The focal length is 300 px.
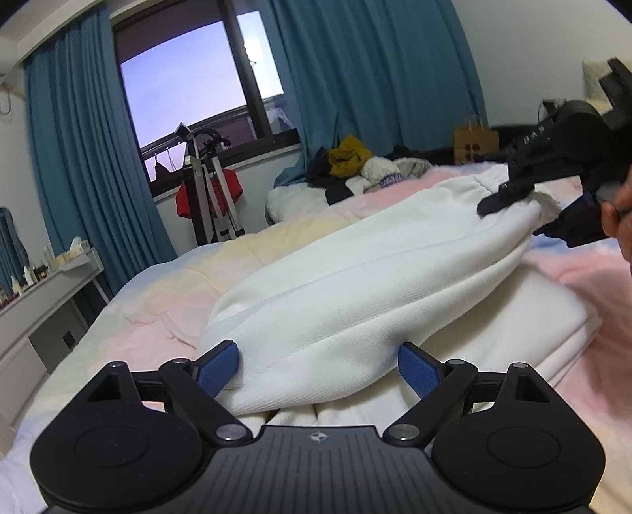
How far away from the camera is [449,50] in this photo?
1540 mm

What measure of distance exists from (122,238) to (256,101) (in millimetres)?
1264

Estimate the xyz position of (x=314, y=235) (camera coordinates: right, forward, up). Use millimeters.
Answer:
(-12, 618, 85)

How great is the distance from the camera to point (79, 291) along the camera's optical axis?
1.550 metres

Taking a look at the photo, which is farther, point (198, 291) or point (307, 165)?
point (307, 165)

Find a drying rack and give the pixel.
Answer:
(209,189)

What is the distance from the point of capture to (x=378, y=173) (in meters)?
1.280

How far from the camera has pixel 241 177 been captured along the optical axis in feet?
5.573

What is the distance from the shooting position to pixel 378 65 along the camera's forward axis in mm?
1564

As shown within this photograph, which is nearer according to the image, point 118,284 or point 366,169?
point 366,169

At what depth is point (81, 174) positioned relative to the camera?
1380mm

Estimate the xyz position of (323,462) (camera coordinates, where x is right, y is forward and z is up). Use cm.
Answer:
(0.1, 5.2, -3.9)

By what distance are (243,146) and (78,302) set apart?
1596 millimetres

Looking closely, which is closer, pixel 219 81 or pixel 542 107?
pixel 542 107

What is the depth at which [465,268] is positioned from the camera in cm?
16.5

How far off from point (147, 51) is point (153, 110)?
1.680 feet

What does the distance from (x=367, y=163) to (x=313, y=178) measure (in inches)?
11.81

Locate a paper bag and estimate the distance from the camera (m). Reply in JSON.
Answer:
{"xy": [474, 142], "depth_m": 1.543}

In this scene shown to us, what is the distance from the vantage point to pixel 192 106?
1631 mm

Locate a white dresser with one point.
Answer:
(47, 285)
